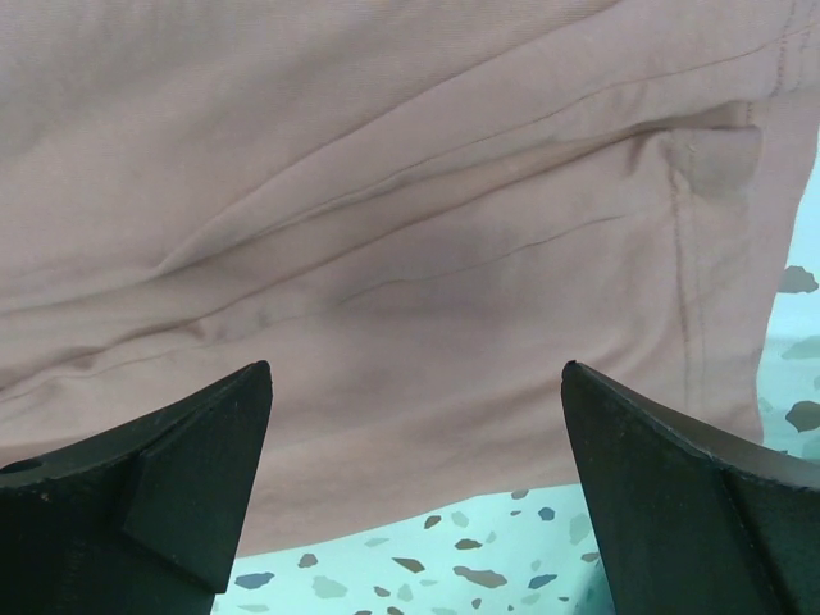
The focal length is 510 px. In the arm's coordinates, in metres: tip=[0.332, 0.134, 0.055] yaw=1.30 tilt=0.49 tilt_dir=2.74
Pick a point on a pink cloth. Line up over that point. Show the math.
Pink cloth: at (417, 204)
Where the gripper would land: (408, 316)
Error right in the image ≈ 0.003 m
Error up in the image ≈ 0.042 m
Image right, in the arm's axes = (cos(yaw), sin(yaw)) = (cos(1.30), sin(1.30)) = (0.267, 0.964)
Image up, in the arm's axes = (-sin(yaw), cos(yaw)) = (-0.964, 0.267)
Move = error right × image right + error up × image up = 0.003 × (0.267, 0.964) + 0.042 × (-0.964, 0.267) = (-0.040, 0.014) m
New position = tip + move = (0.332, 0.134) + (-0.040, 0.014) = (0.292, 0.148) m
Length of the move = √((-0.040)² + 0.014²) = 0.042 m
Already lined up (within 0.02 m)? 0.042 ≥ 0.02, so no
